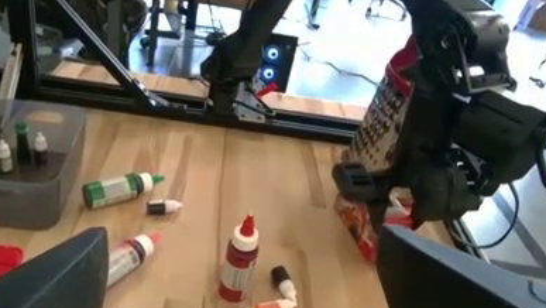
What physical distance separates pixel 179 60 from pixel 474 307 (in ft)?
10.094

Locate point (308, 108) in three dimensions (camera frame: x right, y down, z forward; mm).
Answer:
(68, -93, 959)

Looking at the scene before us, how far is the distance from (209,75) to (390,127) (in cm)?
32.2

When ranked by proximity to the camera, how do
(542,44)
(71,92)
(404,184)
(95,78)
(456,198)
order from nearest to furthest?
(456,198) → (404,184) → (71,92) → (95,78) → (542,44)

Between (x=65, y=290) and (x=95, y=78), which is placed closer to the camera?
(x=65, y=290)

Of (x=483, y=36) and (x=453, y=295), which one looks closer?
(x=453, y=295)

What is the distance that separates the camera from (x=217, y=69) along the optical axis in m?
0.806

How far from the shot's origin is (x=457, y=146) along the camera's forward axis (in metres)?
0.492

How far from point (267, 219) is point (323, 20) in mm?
4130

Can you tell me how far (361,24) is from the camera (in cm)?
461.6

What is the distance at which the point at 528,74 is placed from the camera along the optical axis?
12.728ft

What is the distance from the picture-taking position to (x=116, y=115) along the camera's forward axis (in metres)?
0.819

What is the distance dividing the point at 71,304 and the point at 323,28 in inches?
172.75

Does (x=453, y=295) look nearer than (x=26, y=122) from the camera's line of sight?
Yes

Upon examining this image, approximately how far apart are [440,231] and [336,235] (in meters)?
0.172

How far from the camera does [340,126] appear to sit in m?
0.917

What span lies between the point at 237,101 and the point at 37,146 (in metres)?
0.368

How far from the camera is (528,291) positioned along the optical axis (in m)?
0.077

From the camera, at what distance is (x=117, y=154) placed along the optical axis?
72.0 centimetres

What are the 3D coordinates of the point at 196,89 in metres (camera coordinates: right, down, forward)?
(-0.160, -0.133, 0.944)

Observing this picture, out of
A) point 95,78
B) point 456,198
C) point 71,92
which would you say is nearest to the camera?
point 456,198

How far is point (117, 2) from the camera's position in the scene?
1.723 meters

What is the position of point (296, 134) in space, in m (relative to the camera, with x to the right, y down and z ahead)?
(0.041, -0.035, 0.879)
